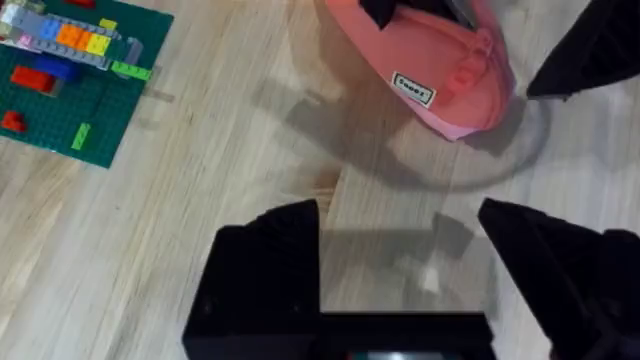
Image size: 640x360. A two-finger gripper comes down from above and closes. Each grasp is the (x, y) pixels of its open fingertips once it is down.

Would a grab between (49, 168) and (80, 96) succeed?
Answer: No

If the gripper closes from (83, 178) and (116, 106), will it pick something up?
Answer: No

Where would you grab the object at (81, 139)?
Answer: [[74, 133], [103, 142]]

